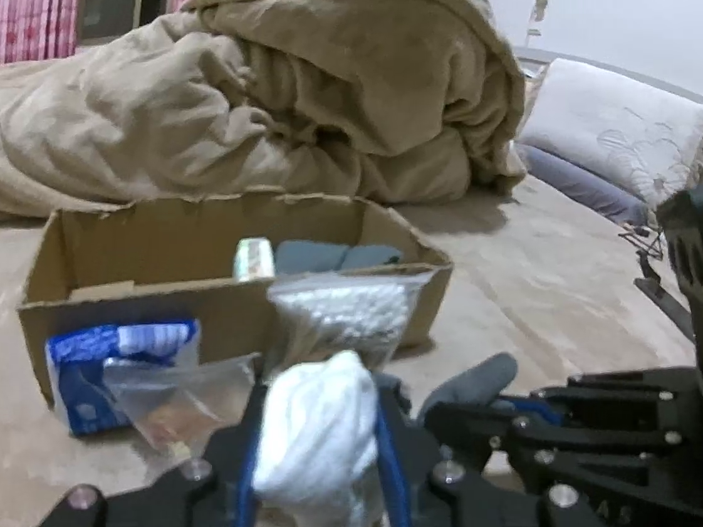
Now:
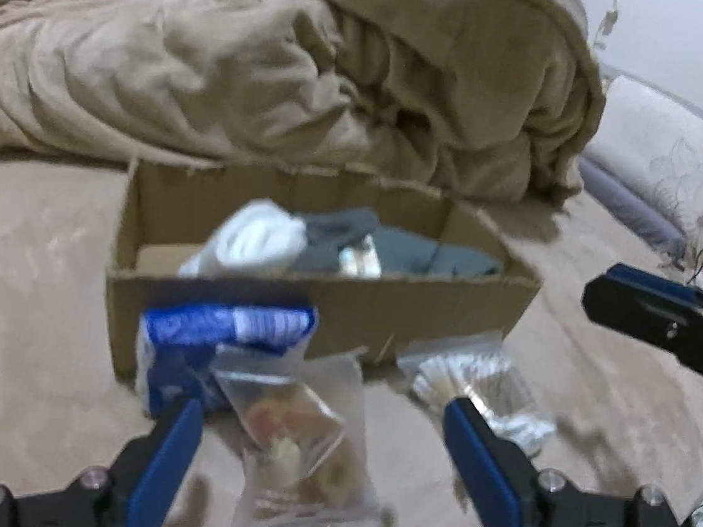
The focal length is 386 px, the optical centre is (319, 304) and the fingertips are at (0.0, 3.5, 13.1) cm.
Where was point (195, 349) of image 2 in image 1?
[88, 365]
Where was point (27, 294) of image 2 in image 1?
out of view
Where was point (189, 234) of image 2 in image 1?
[112, 274]
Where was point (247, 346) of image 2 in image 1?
[132, 357]
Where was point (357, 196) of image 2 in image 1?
[264, 214]
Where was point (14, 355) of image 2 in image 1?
out of view
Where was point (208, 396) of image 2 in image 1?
[116, 410]
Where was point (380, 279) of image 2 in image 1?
[254, 281]
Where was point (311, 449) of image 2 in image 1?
[197, 448]
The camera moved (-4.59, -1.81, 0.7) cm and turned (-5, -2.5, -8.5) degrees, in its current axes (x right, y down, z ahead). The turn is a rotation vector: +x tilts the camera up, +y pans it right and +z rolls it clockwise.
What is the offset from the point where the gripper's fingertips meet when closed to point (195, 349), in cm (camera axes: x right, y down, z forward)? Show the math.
In image 1: (88, 365)
Lens distortion: too large to triangulate
Depth by eye ≈ 13.6 cm
Right of the camera ≈ -4.6 cm
Down from the camera ≈ 1.7 cm
From the fingertips = (right, down, depth) − fingertips = (-4.6, 1.7, 13.6) − (0.0, 3.5, 13.1) = (-4.6, -1.8, 0.5) cm
Would closing now pinch that exact spot? maybe
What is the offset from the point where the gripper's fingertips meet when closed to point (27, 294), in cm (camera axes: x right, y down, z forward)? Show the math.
In image 1: out of view, so can't triangulate
Depth by eye ≈ 19.1 cm
Right of the camera ≈ -18.3 cm
Down from the camera ≈ -0.6 cm
From the fingertips = (right, down, depth) − fingertips = (-18.3, -0.6, 19.1) − (0.0, 3.5, 13.1) = (-18.3, -4.1, 6.0) cm
Would closing now pinch that exact spot? no
